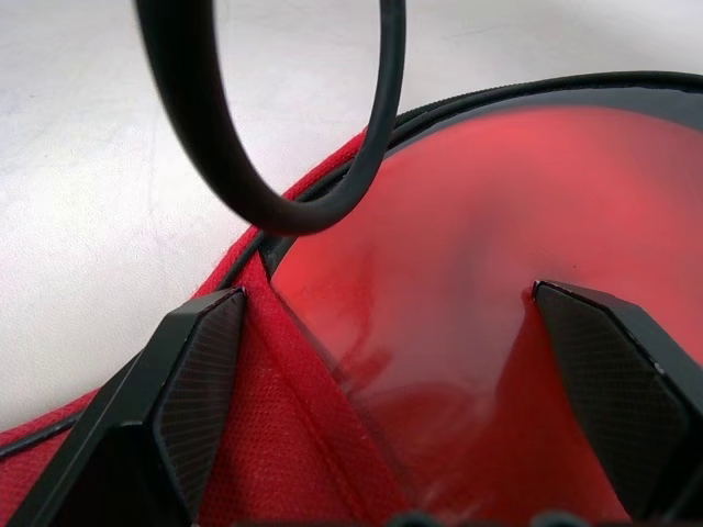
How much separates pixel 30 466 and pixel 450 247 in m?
0.099

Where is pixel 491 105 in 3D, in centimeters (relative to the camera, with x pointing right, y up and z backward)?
(4.4, 4.7, -13.0)

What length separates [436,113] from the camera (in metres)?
0.125

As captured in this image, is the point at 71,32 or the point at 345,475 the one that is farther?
the point at 71,32

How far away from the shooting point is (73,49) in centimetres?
16.3

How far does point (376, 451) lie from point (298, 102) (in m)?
0.114

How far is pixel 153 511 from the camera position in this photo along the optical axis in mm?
62

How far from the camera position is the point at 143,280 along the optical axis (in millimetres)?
115

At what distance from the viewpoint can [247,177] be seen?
55mm

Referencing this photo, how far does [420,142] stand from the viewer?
116 millimetres

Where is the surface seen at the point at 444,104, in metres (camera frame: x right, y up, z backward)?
(0.030, 0.048, -0.130)

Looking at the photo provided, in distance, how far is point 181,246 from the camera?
12.0cm

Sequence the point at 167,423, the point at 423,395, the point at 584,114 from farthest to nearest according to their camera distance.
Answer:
the point at 584,114, the point at 423,395, the point at 167,423

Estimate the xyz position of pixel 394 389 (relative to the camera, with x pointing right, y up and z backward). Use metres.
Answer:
(0.010, -0.026, -0.091)

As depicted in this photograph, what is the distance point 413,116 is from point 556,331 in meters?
0.071

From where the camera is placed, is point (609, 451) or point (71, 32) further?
point (71, 32)

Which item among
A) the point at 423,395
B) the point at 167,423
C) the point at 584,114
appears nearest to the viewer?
the point at 167,423

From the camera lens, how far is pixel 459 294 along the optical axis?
0.101m

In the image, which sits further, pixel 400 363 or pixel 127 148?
pixel 127 148

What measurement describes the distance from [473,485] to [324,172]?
83 millimetres

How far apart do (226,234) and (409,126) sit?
0.059m

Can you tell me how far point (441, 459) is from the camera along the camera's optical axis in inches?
3.29

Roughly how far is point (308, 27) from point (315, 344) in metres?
0.130
